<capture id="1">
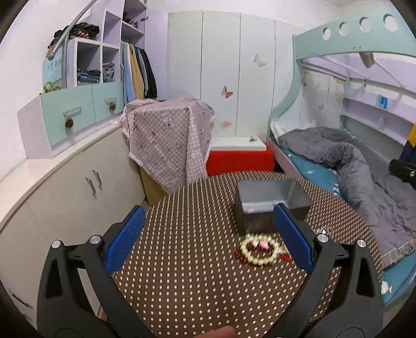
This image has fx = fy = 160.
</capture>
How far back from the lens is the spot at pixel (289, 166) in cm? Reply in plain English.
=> Looks like 123 centimetres.
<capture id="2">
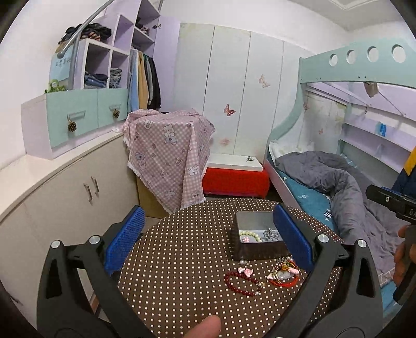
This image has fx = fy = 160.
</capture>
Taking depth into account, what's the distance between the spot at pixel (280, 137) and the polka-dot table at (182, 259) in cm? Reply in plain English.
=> About 173 centimetres, straight-line.
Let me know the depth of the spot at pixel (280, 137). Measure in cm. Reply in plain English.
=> It's roughly 170 centimetres from the lens.
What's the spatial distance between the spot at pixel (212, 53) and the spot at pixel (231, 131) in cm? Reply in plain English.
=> The distance is about 88 centimetres.
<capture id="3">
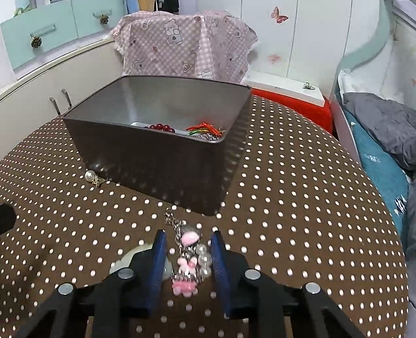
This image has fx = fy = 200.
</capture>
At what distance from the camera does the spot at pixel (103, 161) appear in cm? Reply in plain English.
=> It's 15 centimetres away.
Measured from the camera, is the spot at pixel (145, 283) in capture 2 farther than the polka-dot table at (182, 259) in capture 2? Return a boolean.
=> False
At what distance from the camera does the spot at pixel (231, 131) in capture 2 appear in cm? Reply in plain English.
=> That's 172 centimetres.
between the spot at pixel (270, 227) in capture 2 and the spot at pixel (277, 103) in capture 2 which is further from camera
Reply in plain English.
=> That would be the spot at pixel (277, 103) in capture 2.
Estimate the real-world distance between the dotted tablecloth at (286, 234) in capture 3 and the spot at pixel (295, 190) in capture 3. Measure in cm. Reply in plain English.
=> Looks like 5 centimetres.
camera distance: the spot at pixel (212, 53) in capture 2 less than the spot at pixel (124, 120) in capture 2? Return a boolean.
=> False
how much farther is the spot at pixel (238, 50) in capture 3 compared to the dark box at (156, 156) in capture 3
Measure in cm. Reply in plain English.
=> About 96 centimetres further away.
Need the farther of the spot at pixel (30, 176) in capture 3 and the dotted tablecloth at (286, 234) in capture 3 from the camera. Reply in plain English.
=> The spot at pixel (30, 176) in capture 3 lies farther out.
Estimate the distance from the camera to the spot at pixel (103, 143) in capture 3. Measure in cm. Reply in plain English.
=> Roughly 14 centimetres.
